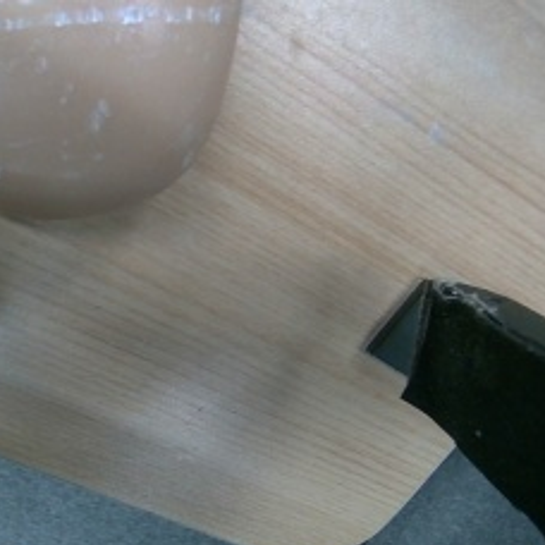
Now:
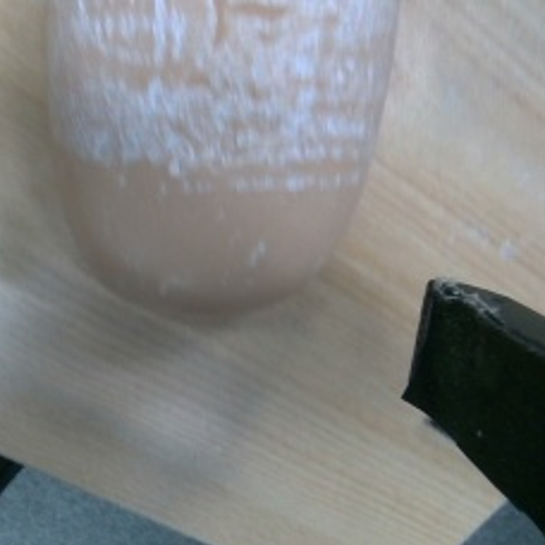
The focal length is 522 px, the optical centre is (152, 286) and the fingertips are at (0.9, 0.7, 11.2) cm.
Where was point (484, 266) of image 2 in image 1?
[411, 156]
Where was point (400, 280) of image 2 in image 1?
[315, 179]
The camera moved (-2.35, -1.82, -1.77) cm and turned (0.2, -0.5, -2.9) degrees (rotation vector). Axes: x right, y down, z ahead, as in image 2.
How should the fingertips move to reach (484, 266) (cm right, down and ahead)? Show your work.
In image 1: (411, 156)
Lens distortion: small
Without the rotation = (411, 156) rotated by (-0.2, 0.5, 2.9) degrees = (423, 171)
Shift in y = 171 - 266 = -95 px
Pixels from centre = 171 - 286 = -115 px
Depth = (focal length × move down - pixels from centre × move ahead) / shift = (522 × (-1.82) - (-115) × (-1.77)) / (-95) = (-950.04 - 203.55) / (-95) = -1153.59 / (-95) = 12.1 cm
Right of the camera = (x - centre x) × depth / focal length = (484 - 152) × 12.1 / 522 = 7.7 cm
Down from the camera = (y - centre y) × depth / focal length = (266 - 286) × 12.1 / 522 = -0.5 cm
Offset = (right, down, depth) - fingertips = (7.7, -0.5, 12.1) - (0.9, 0.7, 11.2) = (6.8, -1.2, 0.9) cm
Between the fingers? no
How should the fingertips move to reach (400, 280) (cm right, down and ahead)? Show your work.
In image 1: (315, 179)
Lens distortion: small
Without the rotation = (315, 179) rotated by (-0.2, 0.5, 2.9) degrees = (325, 189)
Shift in y = 189 - 280 = -91 px
Pixels from centre = 189 - 286 = -97 px
Depth = (focal length × move down - pixels from centre × move ahead) / shift = (522 × (-1.82) - (-97) × (-1.77)) / (-91) = (-950.04 - 171.69) / (-91) = -1121.73 / (-91) = 12.3 cm
Right of the camera = (x - centre x) × depth / focal length = (400 - 152) × 12.3 / 522 = 5.8 cm
Down from the camera = (y - centre y) × depth / focal length = (280 - 286) × 12.3 / 522 = -0.1 cm
Offset = (right, down, depth) - fingertips = (5.8, -0.1, 12.3) - (0.9, 0.7, 11.2) = (4.9, -0.8, 1.1) cm
Between the fingers? no
